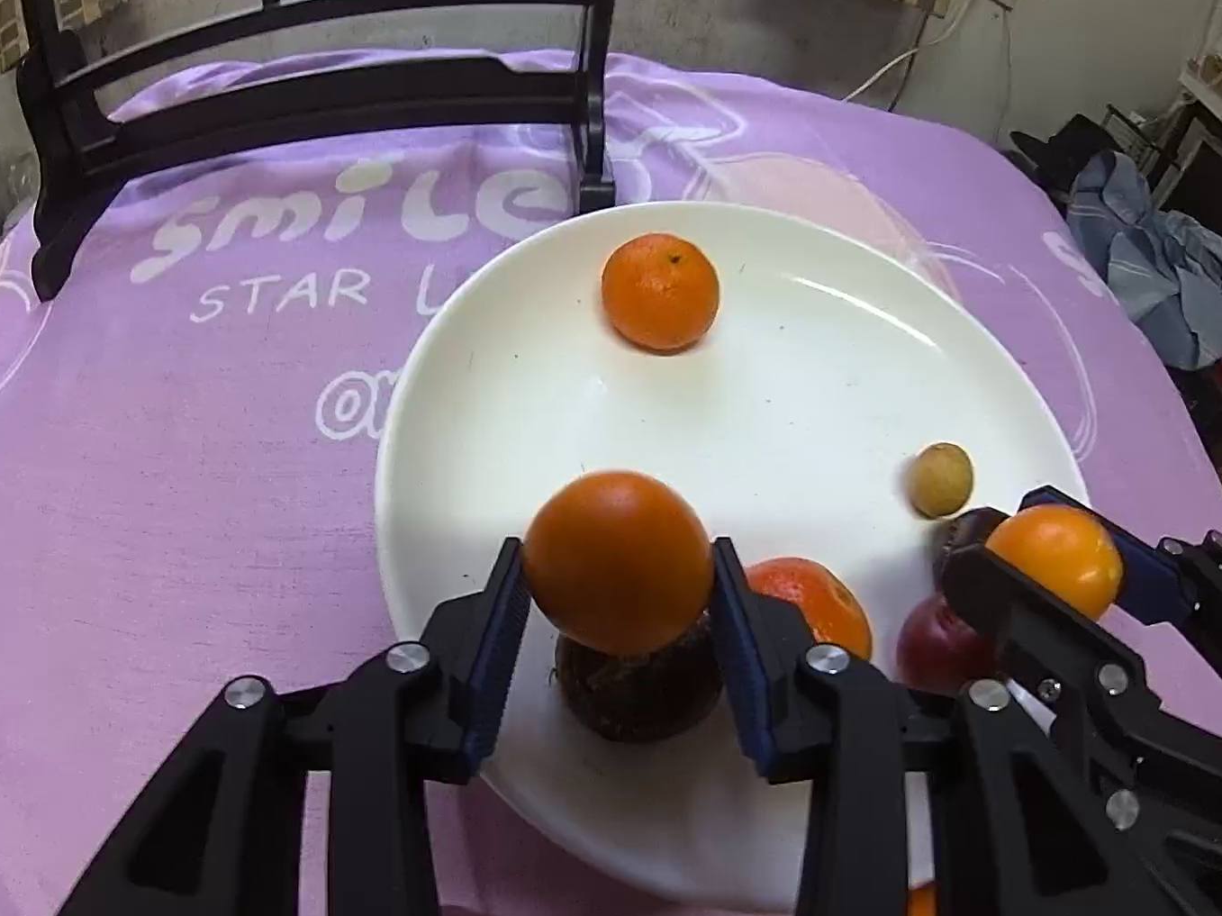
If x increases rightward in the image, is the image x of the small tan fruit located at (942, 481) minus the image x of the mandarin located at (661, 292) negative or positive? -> positive
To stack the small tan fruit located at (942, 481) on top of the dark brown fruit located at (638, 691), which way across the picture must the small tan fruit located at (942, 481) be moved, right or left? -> left
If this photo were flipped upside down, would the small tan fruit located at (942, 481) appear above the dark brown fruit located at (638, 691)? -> no
